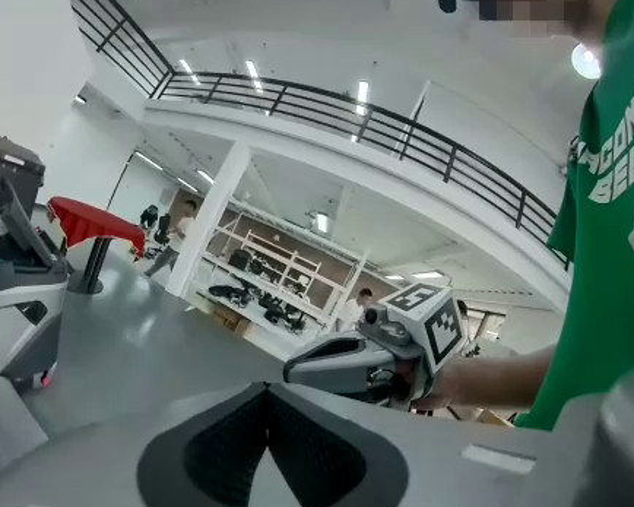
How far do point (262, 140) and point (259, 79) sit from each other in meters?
1.40

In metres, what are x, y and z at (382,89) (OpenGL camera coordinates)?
(1.666, 3.863, -4.788)

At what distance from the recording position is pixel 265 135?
2710mm

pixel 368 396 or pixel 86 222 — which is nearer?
pixel 368 396

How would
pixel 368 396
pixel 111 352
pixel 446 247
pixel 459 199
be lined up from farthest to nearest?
1. pixel 446 247
2. pixel 459 199
3. pixel 111 352
4. pixel 368 396

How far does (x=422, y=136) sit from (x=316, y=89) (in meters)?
1.64

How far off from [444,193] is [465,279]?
3099 millimetres

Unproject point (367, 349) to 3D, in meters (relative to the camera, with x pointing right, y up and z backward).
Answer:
(0.051, -0.091, -0.203)

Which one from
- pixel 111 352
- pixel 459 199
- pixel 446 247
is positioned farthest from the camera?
pixel 446 247

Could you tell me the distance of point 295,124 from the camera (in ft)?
8.64

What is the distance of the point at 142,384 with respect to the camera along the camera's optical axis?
932 mm

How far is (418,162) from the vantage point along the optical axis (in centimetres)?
286.7

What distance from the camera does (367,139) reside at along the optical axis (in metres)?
2.88

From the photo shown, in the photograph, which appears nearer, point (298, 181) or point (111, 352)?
point (111, 352)

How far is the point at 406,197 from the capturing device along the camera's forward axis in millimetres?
2607

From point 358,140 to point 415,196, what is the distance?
103.0 centimetres

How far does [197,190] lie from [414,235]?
6.13 m

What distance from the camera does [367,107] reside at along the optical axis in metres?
2.94

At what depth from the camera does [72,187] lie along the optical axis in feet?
9.06

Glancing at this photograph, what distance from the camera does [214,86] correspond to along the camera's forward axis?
10.216 feet

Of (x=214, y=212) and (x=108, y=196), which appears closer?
(x=214, y=212)

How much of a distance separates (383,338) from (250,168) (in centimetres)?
446.7

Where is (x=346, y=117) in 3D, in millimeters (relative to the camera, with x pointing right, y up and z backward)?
(497, 1994, -3110)
